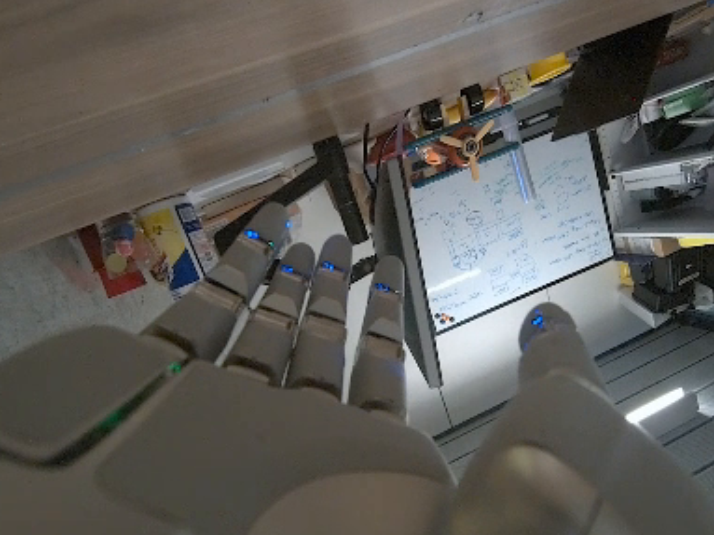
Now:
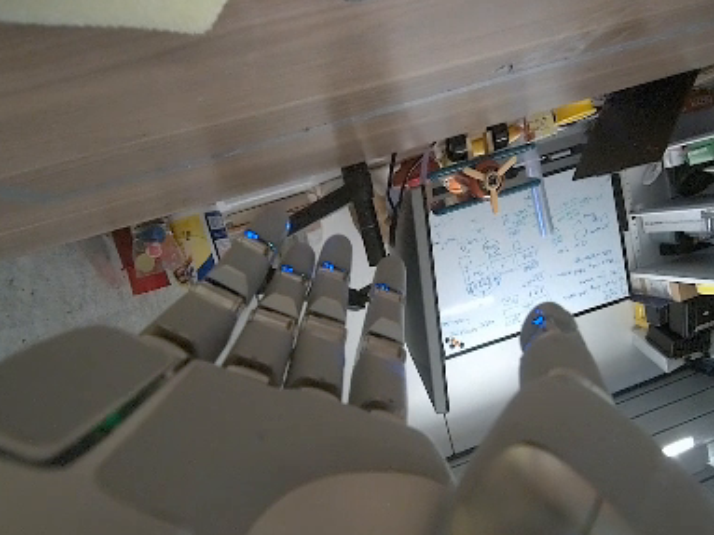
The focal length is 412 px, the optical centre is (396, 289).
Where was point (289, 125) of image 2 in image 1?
[246, 94]
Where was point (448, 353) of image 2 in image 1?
[438, 328]
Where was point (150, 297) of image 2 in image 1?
[126, 299]
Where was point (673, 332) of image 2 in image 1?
[658, 288]
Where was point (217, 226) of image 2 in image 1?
[189, 218]
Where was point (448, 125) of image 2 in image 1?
[419, 88]
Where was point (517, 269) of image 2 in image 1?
[501, 238]
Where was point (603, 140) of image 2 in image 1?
[579, 97]
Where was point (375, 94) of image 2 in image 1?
[336, 51]
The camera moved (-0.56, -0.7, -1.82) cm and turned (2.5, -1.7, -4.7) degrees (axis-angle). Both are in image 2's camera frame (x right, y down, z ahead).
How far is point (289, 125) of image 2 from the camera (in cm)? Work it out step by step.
Match in image 1: (246, 94)
Lens distortion: small, but non-square pixels can throw off triangulation
Estimated depth ≈ 35.3 cm
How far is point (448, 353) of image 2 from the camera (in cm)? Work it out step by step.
Match in image 1: (438, 328)
Lens distortion: small
Without the rotation = (438, 328) rotated by (-2.5, 1.7, 4.7) degrees = (447, 350)
Shift in y = 350 − 353 = -3 px, too small to triangulate
Estimated depth ≈ 234.5 cm
